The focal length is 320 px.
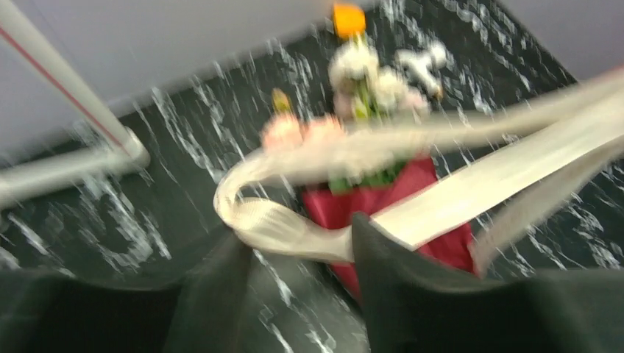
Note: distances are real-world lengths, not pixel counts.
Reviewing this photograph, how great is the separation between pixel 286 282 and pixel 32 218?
0.340m

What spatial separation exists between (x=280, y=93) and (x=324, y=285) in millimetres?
309

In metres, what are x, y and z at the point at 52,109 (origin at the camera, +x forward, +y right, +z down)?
(0.414, -0.335, -0.093)

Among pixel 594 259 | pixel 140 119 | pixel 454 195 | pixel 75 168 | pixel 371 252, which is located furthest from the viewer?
pixel 594 259

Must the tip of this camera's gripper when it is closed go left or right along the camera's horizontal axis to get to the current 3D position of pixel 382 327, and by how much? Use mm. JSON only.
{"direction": "right", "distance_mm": 28}

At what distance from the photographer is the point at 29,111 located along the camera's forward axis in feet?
1.300

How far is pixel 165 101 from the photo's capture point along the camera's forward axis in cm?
49.1

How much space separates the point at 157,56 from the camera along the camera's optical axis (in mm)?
444

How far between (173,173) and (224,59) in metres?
0.212

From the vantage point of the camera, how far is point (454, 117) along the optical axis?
565 millimetres

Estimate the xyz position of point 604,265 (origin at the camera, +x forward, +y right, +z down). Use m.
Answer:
(0.510, 0.484, 0.140)

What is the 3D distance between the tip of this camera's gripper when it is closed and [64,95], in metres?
0.271

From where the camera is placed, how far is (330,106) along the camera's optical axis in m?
0.532

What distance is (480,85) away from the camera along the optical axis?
60.0 centimetres

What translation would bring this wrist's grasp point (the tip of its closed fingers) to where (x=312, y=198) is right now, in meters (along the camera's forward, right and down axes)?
(0.212, 0.009, 0.003)

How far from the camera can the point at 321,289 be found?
1.417ft

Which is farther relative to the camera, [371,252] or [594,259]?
[594,259]

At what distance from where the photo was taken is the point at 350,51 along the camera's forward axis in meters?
0.456

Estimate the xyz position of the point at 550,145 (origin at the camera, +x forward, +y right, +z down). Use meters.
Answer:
(0.145, 0.113, -0.016)

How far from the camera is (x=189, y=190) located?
0.450 meters

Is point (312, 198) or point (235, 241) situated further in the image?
point (312, 198)

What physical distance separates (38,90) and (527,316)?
50.7 cm

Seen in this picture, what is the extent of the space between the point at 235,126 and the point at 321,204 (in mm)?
214

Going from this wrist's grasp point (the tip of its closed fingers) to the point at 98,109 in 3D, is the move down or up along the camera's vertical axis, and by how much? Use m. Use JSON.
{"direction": "up", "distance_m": 0.091}

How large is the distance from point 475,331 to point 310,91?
51.6cm

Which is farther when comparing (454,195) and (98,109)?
(98,109)

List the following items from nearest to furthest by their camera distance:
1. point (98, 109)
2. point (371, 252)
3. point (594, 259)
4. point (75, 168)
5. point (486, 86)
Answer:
point (371, 252)
point (98, 109)
point (75, 168)
point (594, 259)
point (486, 86)
